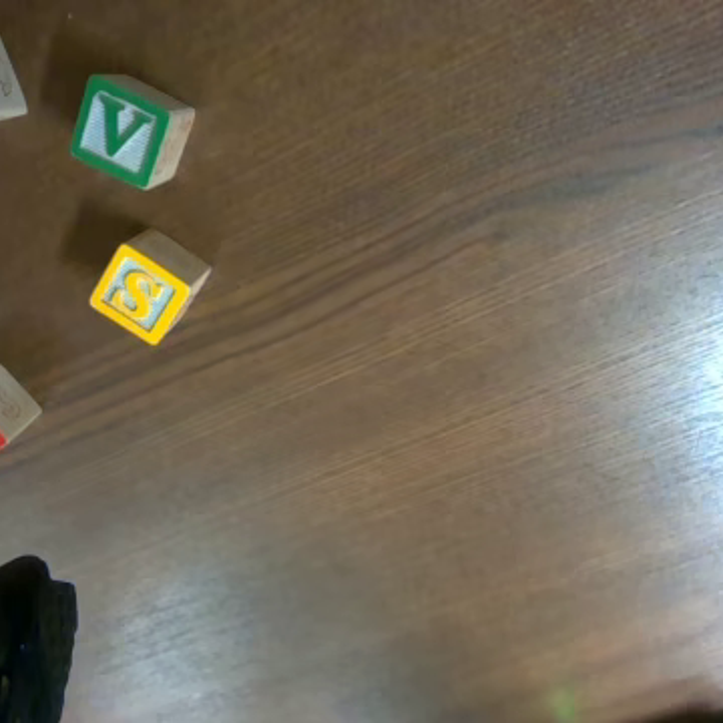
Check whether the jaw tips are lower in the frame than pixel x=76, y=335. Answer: yes
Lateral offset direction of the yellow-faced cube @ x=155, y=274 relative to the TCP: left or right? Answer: left
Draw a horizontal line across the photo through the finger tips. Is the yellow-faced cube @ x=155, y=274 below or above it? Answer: above
